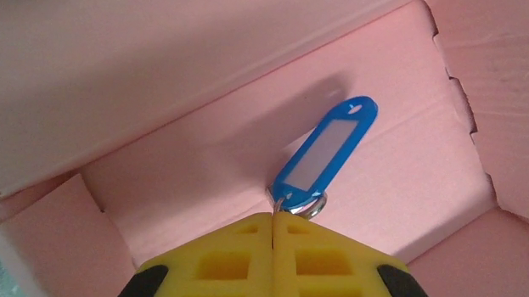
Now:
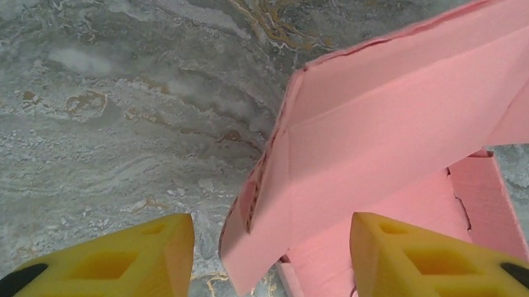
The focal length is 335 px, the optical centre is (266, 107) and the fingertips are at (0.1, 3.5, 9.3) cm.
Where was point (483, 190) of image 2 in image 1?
[501, 49]
